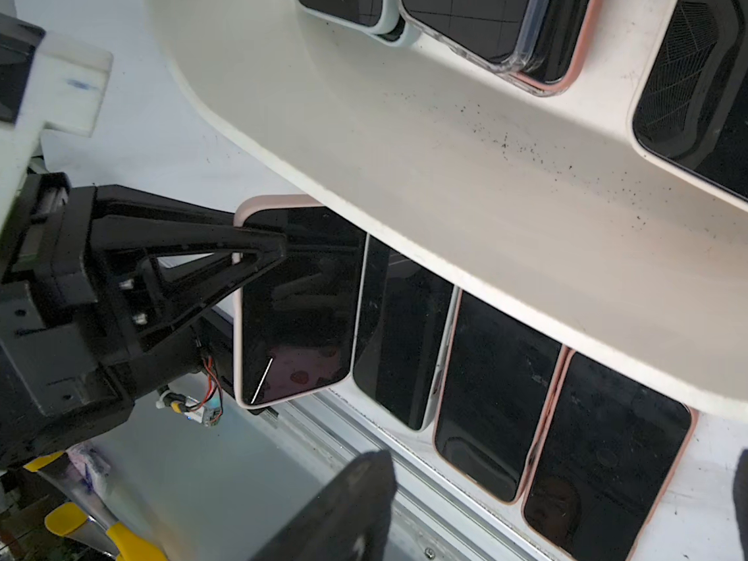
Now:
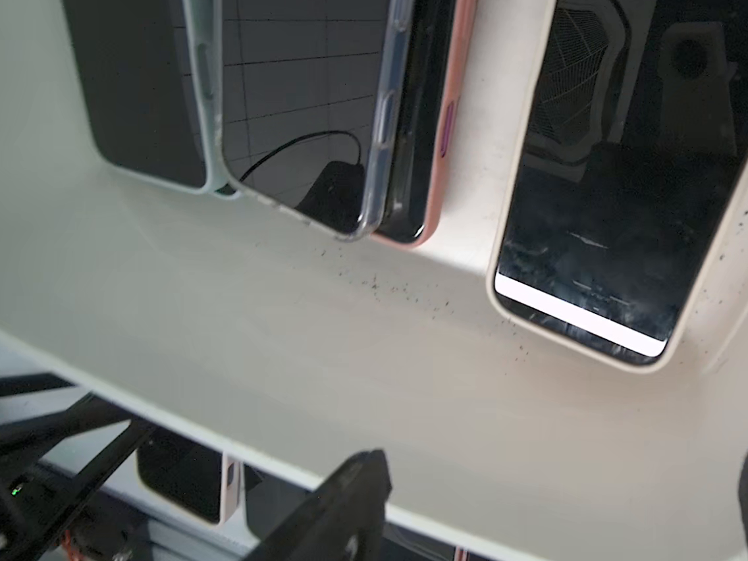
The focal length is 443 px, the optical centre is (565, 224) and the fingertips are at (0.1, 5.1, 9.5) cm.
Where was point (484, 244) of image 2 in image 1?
[618, 105]
